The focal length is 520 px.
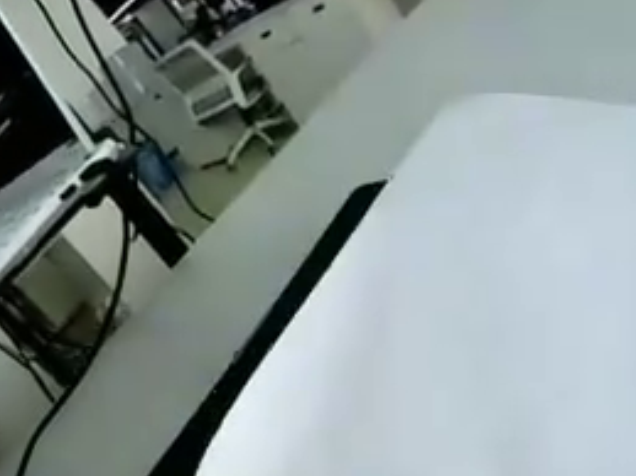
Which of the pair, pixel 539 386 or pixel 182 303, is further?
pixel 182 303

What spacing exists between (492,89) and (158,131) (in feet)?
11.220

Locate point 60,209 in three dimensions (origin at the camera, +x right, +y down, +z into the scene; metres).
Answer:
(-0.190, -0.026, 0.353)

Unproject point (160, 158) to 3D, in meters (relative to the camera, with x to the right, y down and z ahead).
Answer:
(-1.122, -0.605, 3.655)

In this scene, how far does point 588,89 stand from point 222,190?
2900mm

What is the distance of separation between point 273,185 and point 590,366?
39.1 cm

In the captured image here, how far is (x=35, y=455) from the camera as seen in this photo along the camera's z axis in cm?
32.4

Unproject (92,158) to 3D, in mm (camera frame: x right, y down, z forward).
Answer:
(-173, -67, 377)

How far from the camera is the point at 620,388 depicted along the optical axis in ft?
0.519

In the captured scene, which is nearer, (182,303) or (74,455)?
(74,455)

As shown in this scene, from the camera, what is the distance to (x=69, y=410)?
35.4 centimetres

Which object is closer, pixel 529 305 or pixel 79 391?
pixel 529 305

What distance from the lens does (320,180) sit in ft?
1.538

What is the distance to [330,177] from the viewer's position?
0.460 metres

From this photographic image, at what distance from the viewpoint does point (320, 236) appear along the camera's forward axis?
14.87 inches

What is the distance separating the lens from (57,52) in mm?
3660

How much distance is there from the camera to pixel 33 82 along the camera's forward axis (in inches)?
14.05

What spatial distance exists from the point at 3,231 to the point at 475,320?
14.32 inches

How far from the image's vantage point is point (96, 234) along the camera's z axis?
1.739m

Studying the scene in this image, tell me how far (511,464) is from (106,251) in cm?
179.5

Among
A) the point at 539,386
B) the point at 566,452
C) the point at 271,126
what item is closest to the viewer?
the point at 566,452

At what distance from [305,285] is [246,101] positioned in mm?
2828

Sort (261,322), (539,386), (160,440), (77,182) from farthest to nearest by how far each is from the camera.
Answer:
(77,182)
(261,322)
(160,440)
(539,386)
